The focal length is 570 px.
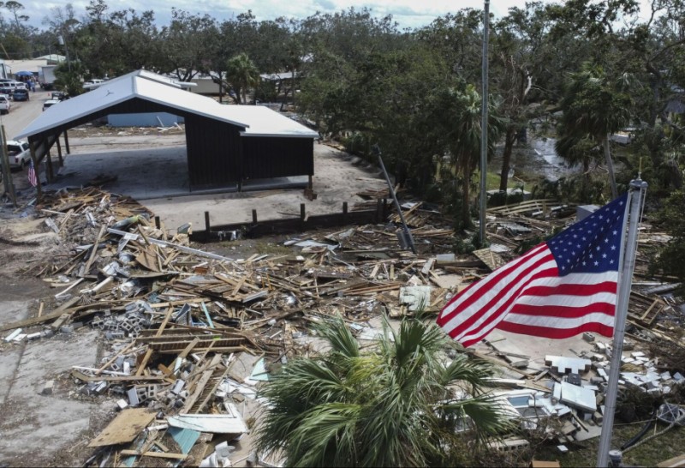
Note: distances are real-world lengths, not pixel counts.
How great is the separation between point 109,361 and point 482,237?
13.6m

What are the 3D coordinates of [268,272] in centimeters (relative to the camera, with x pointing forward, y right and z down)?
(1817, -236, 121)

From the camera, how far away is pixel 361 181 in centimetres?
3194

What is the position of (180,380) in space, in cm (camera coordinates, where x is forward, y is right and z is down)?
(1166, -332, 299)

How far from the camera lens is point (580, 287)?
7.21 m

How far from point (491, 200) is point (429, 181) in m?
3.42

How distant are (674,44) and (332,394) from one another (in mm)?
20978

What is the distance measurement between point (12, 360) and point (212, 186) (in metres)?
17.4

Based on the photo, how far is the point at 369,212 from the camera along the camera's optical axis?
2577cm

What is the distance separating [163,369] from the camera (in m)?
12.0

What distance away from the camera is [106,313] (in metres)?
14.7

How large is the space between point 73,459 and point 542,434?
26.1 feet

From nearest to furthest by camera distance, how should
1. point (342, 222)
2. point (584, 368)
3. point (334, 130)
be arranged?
point (584, 368) < point (342, 222) < point (334, 130)

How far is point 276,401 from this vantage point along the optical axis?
7.11m

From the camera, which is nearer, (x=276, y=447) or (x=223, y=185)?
(x=276, y=447)

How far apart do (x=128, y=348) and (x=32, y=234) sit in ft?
35.6

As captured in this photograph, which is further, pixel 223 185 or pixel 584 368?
pixel 223 185

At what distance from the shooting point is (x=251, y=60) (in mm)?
60594

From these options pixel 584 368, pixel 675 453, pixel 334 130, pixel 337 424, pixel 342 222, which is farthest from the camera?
pixel 334 130

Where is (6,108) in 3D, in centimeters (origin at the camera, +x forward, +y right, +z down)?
(5112, -3012, -1124)

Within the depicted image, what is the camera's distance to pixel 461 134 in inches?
863

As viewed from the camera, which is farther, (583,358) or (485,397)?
(583,358)

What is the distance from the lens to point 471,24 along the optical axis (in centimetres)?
3000
